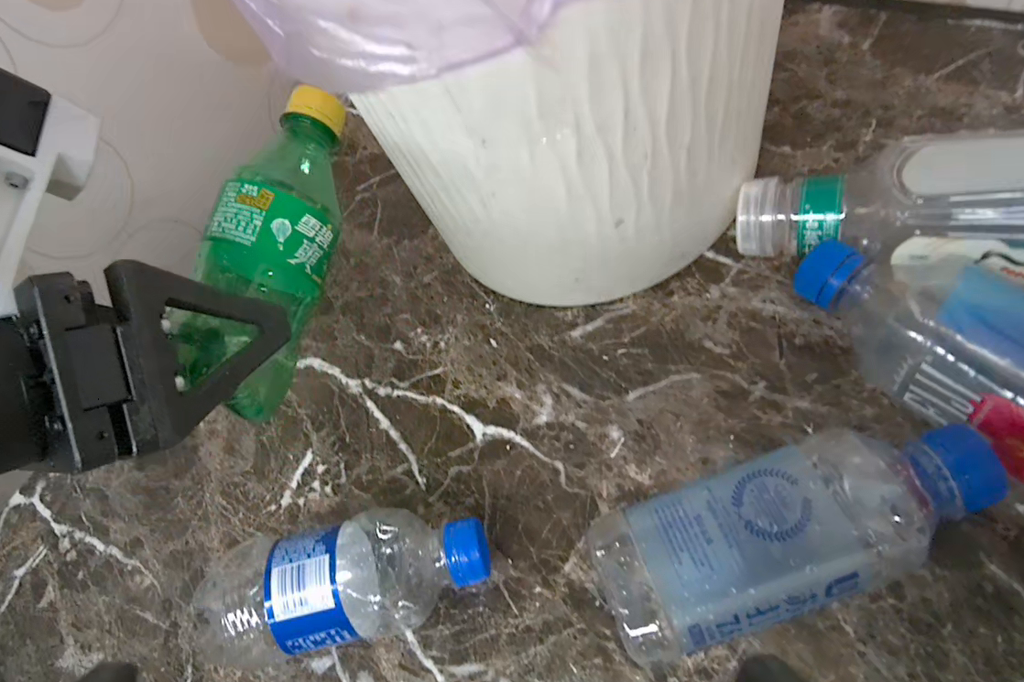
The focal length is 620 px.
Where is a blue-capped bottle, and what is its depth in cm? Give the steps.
Pixel: (795, 532)
Edges: (606, 601), (995, 455)
Apparent size = sqrt((995 - 606)**2 + (601 - 455)**2) = 415 px
Physical size ~ 16.1 cm
Depth = focal length * physical size / apparent size = 620 * 16.1 / 415 = 24.1 cm
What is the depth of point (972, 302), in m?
0.26
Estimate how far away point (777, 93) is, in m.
0.41
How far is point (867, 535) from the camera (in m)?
0.23
